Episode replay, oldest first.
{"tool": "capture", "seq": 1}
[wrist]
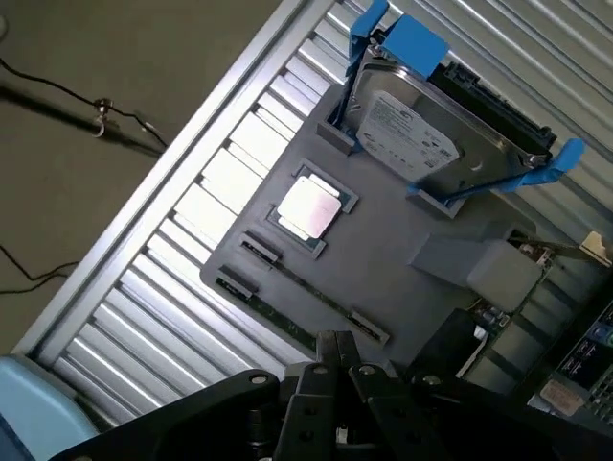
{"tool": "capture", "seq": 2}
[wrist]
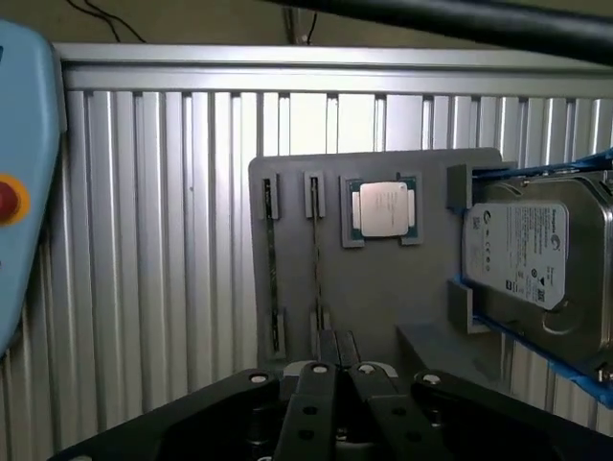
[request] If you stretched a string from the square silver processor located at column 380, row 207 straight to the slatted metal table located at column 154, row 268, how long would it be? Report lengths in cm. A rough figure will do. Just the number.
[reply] 19
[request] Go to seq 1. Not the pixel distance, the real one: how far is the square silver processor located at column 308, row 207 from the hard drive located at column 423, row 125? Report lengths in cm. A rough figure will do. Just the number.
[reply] 12
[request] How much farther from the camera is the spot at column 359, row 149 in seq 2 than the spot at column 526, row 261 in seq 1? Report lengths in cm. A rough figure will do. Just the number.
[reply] 13
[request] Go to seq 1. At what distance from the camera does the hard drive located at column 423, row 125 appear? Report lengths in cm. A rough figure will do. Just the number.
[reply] 21
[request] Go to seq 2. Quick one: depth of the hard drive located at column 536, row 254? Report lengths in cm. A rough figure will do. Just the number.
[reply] 21
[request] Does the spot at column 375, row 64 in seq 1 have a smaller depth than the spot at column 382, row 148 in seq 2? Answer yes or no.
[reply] Yes
